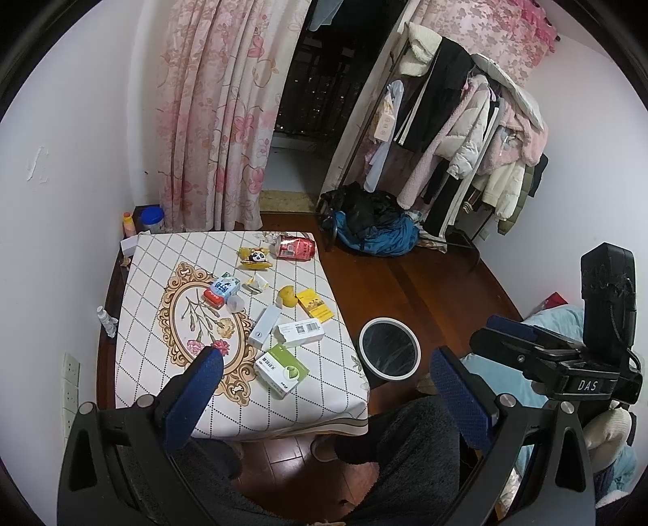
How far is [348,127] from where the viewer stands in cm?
125.5

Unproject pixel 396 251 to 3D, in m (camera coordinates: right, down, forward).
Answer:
(0.442, -0.145, 1.525)

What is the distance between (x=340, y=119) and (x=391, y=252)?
5.958 ft

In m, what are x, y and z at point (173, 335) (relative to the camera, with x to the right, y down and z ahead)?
(-0.329, 0.130, 0.454)

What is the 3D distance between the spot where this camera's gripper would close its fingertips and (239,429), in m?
0.39

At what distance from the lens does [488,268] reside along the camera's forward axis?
190.2 centimetres

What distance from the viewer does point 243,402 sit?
0.42 m

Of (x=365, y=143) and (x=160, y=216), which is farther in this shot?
(x=365, y=143)

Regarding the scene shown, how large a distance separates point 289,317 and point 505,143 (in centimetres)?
157.9

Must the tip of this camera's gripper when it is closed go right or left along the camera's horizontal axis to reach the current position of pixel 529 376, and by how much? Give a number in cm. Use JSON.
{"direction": "right", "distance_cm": 11.8}

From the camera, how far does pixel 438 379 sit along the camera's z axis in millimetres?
96

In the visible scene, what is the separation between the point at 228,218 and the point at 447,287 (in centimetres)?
148.1

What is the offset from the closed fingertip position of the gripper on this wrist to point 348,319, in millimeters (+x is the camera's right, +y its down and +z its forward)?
(109, 181, 1050)

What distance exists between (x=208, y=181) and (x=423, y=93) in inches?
45.02

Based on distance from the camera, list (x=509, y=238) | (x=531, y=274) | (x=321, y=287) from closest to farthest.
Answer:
1. (x=321, y=287)
2. (x=531, y=274)
3. (x=509, y=238)

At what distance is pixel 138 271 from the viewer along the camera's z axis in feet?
1.69

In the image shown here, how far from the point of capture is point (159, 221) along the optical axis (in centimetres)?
101.0

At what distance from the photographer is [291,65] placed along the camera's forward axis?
181.1cm

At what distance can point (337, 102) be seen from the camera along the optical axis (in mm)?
2216

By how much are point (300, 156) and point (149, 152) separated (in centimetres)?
170.7

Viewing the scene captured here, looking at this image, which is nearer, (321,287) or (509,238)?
(321,287)

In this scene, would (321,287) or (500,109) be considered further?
(500,109)

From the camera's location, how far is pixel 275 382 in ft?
1.36

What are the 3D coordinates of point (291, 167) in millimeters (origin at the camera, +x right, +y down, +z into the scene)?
(-320, -1001, 2150)

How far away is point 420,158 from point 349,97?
5.392 feet

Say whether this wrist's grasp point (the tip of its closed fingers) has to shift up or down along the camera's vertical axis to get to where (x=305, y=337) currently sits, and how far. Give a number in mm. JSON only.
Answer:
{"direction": "down", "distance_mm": 102}

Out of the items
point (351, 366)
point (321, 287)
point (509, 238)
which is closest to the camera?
point (351, 366)
